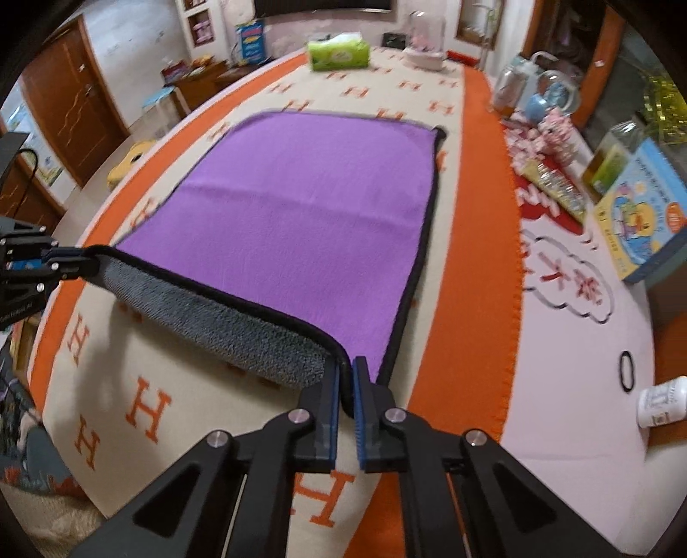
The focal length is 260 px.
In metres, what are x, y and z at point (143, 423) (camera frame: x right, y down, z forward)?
(-0.168, 0.107, 0.151)

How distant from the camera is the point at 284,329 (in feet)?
0.465

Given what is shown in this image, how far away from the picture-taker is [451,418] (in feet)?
0.521

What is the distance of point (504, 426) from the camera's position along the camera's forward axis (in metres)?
0.153

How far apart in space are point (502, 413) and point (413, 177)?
0.234 m

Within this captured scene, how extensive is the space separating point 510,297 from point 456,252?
0.210 ft

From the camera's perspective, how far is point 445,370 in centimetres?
17.3

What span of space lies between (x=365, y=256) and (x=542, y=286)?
6.91 inches

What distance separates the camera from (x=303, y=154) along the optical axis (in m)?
0.264

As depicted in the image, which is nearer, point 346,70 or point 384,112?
point 384,112

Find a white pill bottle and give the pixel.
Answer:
[661, 401]

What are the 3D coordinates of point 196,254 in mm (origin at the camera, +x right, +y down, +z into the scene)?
(-136, -37, 213)

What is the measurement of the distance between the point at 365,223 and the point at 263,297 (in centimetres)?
10.6

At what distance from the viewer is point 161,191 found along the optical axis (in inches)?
10.27

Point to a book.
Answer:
(644,215)

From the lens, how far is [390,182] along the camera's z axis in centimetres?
24.3

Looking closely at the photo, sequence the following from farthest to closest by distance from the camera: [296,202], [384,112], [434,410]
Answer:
[384,112] → [296,202] → [434,410]

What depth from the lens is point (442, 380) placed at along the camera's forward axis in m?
0.170

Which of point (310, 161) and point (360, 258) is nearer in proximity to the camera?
point (360, 258)

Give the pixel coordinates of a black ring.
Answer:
(626, 371)
